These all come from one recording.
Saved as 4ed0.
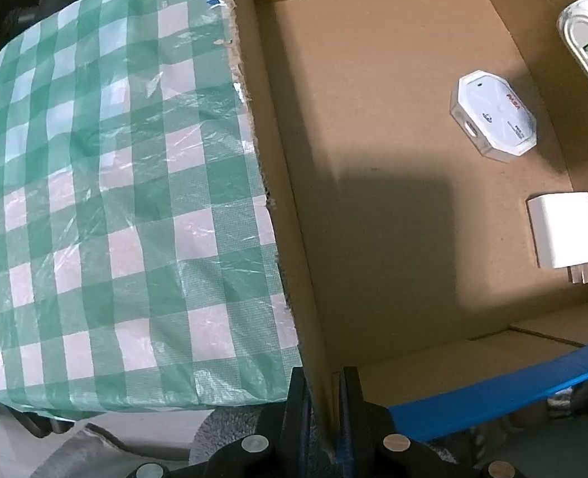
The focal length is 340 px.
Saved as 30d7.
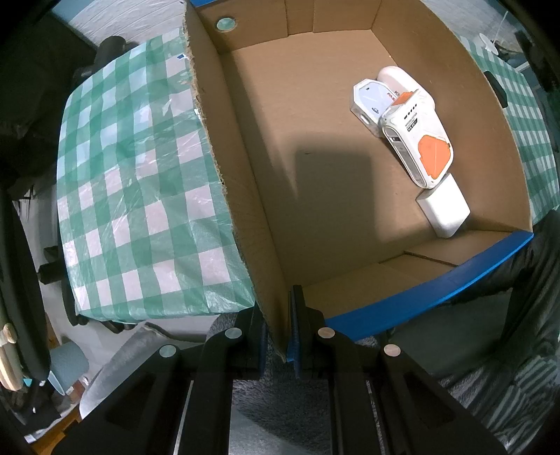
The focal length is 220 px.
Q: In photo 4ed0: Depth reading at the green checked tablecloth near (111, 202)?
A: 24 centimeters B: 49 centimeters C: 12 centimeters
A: A
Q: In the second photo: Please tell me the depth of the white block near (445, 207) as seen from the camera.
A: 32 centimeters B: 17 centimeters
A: B
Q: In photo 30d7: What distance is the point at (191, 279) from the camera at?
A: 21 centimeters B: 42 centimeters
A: A
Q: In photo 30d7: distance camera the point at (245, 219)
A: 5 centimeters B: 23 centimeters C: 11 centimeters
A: C
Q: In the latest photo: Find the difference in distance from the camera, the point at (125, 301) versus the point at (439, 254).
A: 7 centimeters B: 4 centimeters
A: A
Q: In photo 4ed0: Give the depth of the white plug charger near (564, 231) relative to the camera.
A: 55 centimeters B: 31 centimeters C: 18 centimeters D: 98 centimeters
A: C
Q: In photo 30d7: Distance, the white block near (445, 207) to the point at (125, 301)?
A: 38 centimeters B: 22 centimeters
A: A
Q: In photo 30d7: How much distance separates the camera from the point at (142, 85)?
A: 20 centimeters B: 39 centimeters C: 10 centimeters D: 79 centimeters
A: A
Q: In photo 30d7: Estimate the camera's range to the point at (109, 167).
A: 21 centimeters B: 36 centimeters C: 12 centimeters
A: A
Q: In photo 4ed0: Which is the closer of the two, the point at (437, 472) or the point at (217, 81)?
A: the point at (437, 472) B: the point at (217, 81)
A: A
